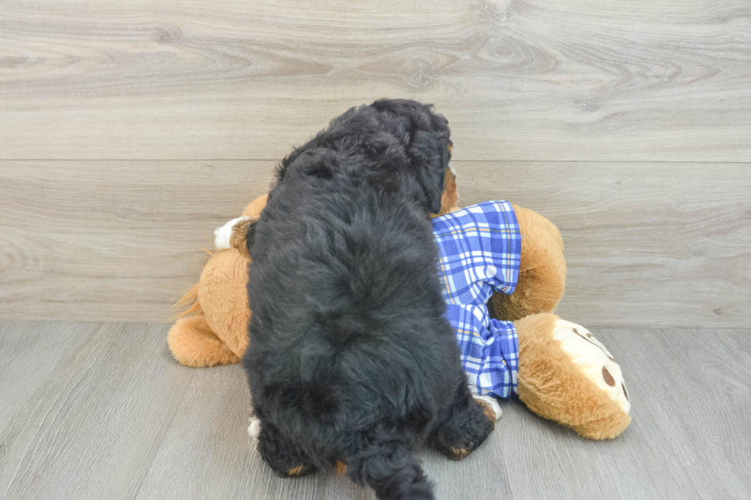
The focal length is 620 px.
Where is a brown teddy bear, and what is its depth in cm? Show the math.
Position in the image: (543, 338)
Edges: (191, 292), (616, 364)
Size in pixels = √((616 − 191)² + (364 − 292)²) = 431 px
Real size ≈ 37.0 cm
Distance from the camera = focal length × real size ÷ size in pixels = 620 × 37.0 ÷ 431 = 53.2 cm
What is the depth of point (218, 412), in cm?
53.3
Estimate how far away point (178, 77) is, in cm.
57.5
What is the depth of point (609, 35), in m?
0.553
